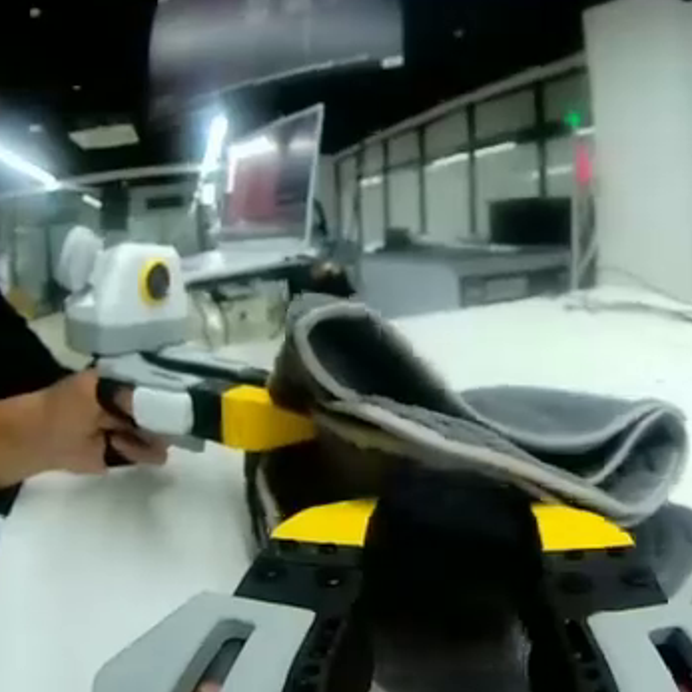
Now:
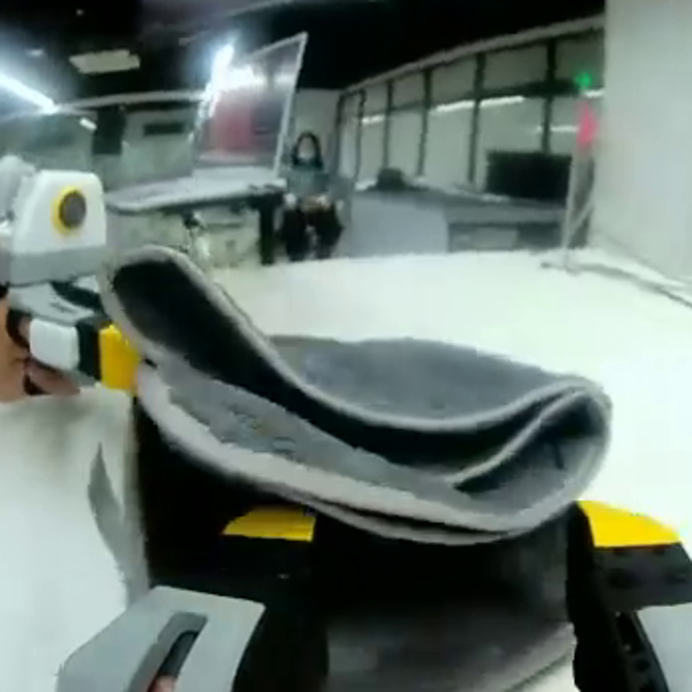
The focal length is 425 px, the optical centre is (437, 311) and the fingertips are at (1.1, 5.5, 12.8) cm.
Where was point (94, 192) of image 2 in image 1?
[175, 264]
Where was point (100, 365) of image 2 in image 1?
[221, 429]
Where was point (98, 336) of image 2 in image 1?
[221, 399]
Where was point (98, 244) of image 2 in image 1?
[180, 315]
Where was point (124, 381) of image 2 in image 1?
[253, 441]
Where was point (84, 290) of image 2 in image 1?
[173, 359]
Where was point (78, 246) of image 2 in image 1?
[163, 317]
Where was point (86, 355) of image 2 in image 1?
[201, 420]
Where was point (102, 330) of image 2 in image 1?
[226, 393]
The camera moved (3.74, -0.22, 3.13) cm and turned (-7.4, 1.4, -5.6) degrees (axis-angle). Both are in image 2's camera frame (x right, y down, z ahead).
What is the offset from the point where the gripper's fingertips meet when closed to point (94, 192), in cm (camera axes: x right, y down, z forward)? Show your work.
Match in image 1: (175, 264)
Lens distortion: too large to triangulate
Depth by eye ≈ 18.4 cm
Right of the camera ≈ -20.5 cm
Down from the camera ≈ -7.1 cm
From the fingertips = (right, down, depth) - fingertips = (-20.5, -7.1, 18.4) - (1.1, 5.5, 12.8) = (-21.6, -12.6, 5.6) cm
If I closed now, would that point be between the fingertips? no
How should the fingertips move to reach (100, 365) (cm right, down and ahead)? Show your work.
Match in image 1: (221, 429)
Lens distortion: too large to triangulate
Depth by eye ≈ 14.3 cm
Right of the camera ≈ -14.9 cm
Down from the camera ≈ 2.4 cm
From the fingertips = (right, down, depth) - fingertips = (-14.9, 2.4, 14.3) - (1.1, 5.5, 12.8) = (-16.0, -3.1, 1.5) cm
If I closed now, would that point be between the fingertips? no
